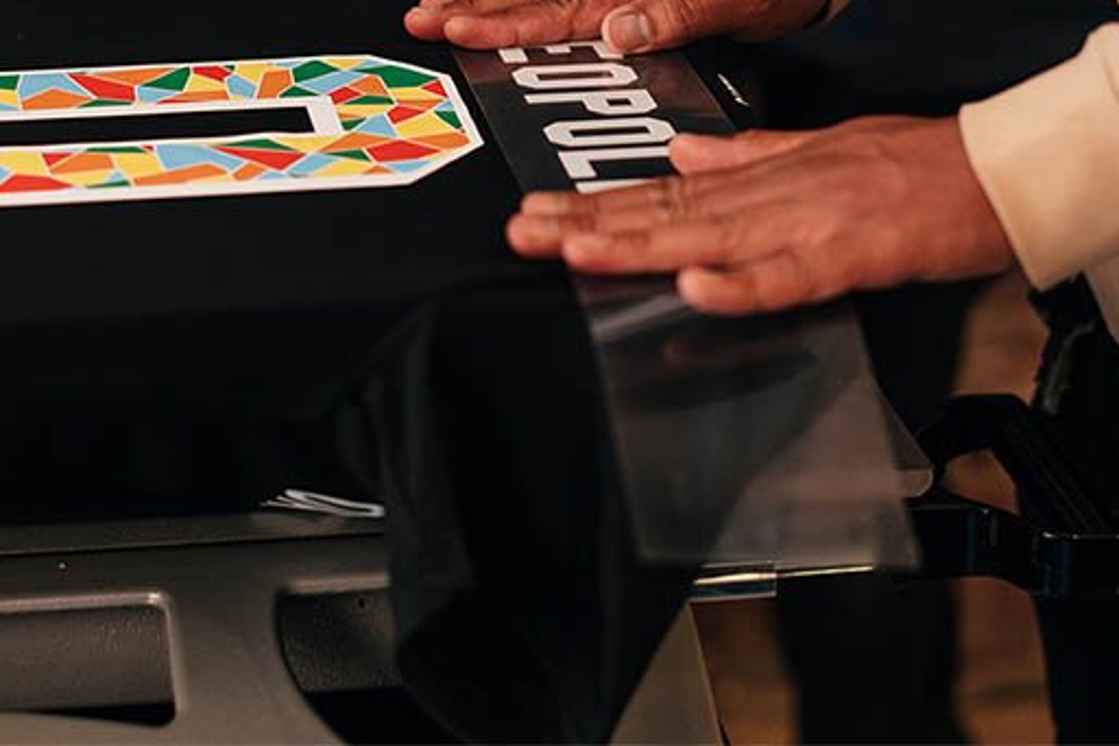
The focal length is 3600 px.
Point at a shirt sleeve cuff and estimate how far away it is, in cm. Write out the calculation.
Location: (1065, 171)
Endpoints: (1017, 86), (1113, 256)
Span in the image = √((1113 - 1017)² + (256 - 86)²) = 195 px
Physical span ≈ 7.2 cm
Depth = focal length × physical span / span in the image = 3600 × 7.2 / 195 = 132.9 cm
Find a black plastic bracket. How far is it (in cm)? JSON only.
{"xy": [1008, 537], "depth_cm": 144.8}
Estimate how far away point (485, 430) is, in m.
1.308
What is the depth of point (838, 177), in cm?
134.8
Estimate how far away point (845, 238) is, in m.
1.334
